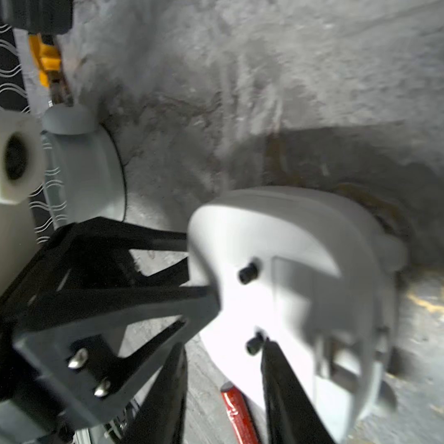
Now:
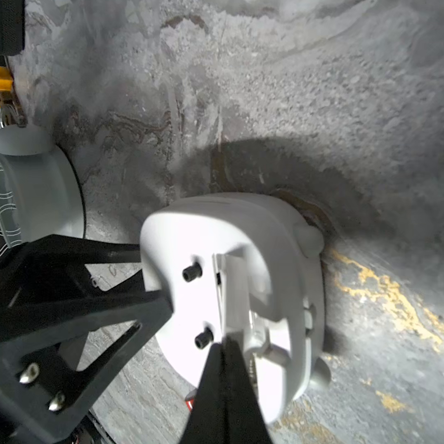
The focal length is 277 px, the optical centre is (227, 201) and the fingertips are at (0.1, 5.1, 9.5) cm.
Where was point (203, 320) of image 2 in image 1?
[255, 324]
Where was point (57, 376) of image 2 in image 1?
[103, 363]
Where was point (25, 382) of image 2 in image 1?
[74, 367]
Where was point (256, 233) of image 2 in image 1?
[327, 239]
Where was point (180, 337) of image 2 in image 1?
[229, 342]
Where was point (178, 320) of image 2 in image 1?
[226, 321]
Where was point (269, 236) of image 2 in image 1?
[342, 244]
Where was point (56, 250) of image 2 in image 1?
[103, 233]
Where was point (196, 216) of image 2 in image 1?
[257, 213]
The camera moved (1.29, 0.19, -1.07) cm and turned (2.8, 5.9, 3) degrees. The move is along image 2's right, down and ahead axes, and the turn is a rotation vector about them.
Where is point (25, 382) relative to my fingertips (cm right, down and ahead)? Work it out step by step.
In image 1: (74, 367)
Lens distortion: small
Corrected for the turn = (74, 367) rotated by (-2.8, -5.9, -3) degrees = (39, 407)
Shift in y = 407 - 382 = 25 px
Pixels from centre = 407 - 201 = 206 px
Depth = (focal length * move down - pixels from centre * move ahead) / shift = (277 * 0.19 - 206 * (-1.07)) / 25 = (52.63 - (-220.42)) / 25 = 273.05 / 25 = 10.9 cm
Right of the camera ≈ -8.0 cm
Down from the camera ≈ 6.7 cm
From the fingertips = (right, down, depth) - fingertips = (-8.0, 6.7, 10.9) - (0.1, 5.1, 9.5) = (-8.1, 1.6, 1.4) cm
Would closing now pinch that exact spot? no
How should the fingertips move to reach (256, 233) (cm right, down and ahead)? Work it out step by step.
In image 1: (327, 239)
Lens distortion: small
Corrected for the turn = (327, 239) rotated by (-2.8, -5.9, -3) degrees = (299, 247)
Shift in x = 299 - 256 = 43 px
Pixels from centre = 299 - 227 = 72 px
Depth = (focal length * move right - pixels from centre * move ahead) / shift = (277 * 1.29 - 72 * (-1.07)) / 43 = (357.33 - (-77.04)) / 43 = 434.37 / 43 = 10.1 cm
Right of the camera = (x - centre x) * depth / focal length = (256 - 227) * 10.1 / 277 = 1.1 cm
Down from the camera = (y - centre y) * depth / focal length = (233 - 201) * 10.1 / 277 = 1.2 cm
From the fingertips = (right, down, depth) - fingertips = (1.1, 1.2, 10.1) - (0.1, 5.1, 9.5) = (1.0, -3.9, 0.6) cm
Would closing now pinch that exact spot? no
